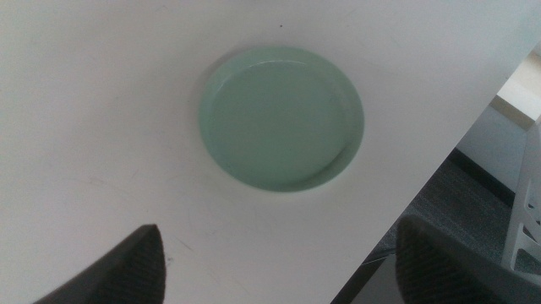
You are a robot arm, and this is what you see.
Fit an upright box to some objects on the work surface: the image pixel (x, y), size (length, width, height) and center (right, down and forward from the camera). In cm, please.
- green plate: [280, 119], [18.9, 18.1, 1.8], [1.3, -4.6, 44.6] cm

